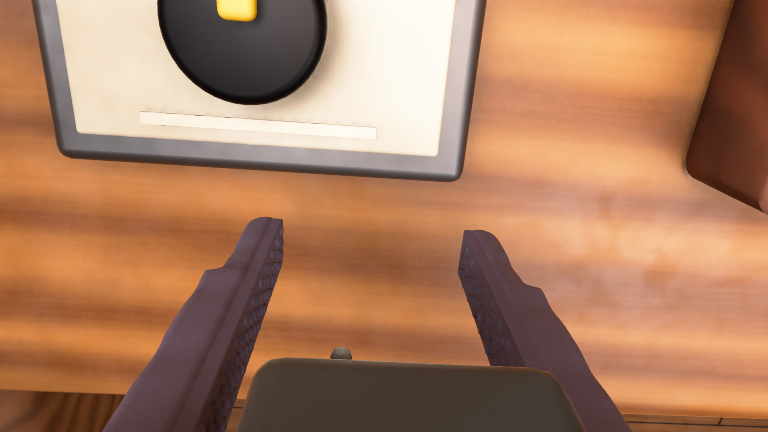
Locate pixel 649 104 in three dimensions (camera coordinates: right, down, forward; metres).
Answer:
(0.119, -0.050, 0.220)

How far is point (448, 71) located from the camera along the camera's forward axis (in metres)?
0.191

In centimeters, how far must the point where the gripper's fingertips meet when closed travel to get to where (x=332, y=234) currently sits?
7.5

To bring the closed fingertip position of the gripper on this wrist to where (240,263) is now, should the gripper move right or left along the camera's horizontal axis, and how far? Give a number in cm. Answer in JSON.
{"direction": "left", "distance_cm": 3.4}

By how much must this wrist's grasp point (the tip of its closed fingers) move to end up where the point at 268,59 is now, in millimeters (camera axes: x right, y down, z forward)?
(-34, -61, -9)

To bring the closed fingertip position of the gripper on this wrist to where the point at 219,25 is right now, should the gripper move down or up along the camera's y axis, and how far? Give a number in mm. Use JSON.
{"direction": "up", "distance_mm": 71}

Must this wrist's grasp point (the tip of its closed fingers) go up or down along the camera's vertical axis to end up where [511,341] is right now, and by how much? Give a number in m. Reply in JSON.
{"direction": "down", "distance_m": 0.018}

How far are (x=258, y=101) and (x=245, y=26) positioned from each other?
0.024 m

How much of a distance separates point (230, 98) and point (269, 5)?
0.107ft

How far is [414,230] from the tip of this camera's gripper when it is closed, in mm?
74

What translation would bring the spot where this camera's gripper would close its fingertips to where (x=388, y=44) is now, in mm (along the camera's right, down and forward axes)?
(6, -74, 15)

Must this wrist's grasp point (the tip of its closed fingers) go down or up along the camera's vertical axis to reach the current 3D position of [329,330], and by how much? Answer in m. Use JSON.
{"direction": "down", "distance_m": 0.051}

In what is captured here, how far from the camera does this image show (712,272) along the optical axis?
0.254 m

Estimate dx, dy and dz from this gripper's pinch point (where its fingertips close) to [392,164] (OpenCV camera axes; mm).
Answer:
(7, -32, 36)

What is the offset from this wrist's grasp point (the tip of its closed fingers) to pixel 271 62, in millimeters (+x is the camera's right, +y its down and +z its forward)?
(-33, -60, -9)

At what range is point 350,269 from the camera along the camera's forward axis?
247mm

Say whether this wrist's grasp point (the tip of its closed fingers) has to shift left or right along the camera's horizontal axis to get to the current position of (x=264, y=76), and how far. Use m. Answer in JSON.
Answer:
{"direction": "left", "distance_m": 0.035}

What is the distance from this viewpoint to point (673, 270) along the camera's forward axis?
0.829 ft

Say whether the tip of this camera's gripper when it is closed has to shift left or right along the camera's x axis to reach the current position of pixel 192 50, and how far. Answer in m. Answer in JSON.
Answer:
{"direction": "left", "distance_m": 0.058}

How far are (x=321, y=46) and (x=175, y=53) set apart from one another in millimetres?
47
